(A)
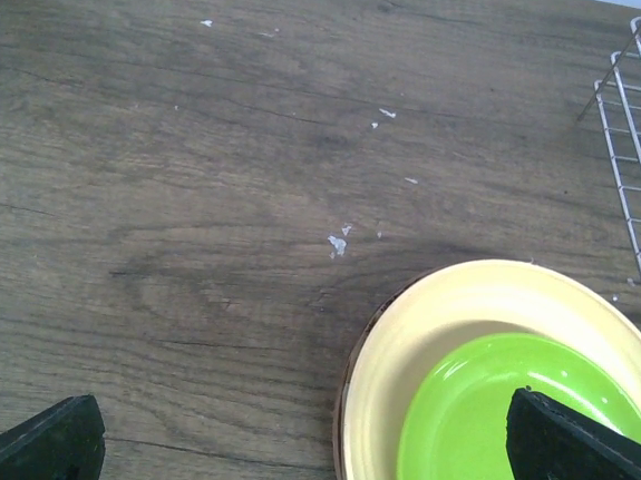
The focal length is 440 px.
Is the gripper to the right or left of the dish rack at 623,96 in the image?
left
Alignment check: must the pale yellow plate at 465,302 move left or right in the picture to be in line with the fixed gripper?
left
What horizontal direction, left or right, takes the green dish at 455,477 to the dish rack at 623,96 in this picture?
right
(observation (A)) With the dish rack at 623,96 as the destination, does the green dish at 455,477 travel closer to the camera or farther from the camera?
farther
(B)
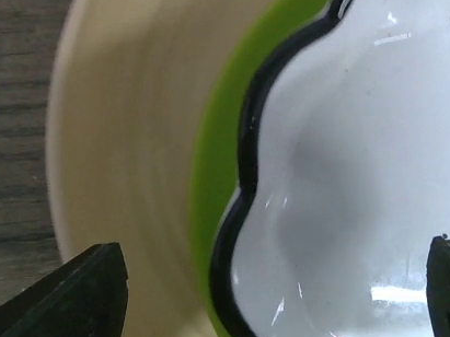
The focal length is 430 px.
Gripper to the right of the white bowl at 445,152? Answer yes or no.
no
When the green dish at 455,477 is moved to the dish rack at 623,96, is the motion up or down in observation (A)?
up
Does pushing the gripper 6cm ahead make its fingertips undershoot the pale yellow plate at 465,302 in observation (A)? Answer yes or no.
yes
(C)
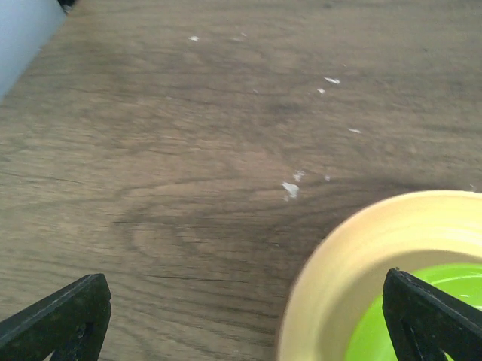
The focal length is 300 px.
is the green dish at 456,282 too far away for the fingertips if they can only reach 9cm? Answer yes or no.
yes
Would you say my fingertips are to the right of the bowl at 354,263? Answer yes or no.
no
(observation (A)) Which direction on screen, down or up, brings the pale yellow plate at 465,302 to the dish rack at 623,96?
up
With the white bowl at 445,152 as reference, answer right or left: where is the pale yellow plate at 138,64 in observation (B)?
left
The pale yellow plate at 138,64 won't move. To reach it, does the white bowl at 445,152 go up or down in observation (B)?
up
